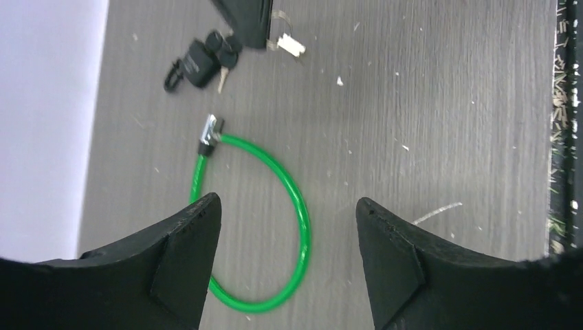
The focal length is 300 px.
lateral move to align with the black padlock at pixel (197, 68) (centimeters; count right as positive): -13
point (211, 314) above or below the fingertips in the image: below
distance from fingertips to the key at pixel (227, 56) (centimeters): 33
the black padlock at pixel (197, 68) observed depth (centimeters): 42
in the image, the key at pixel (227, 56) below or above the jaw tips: above
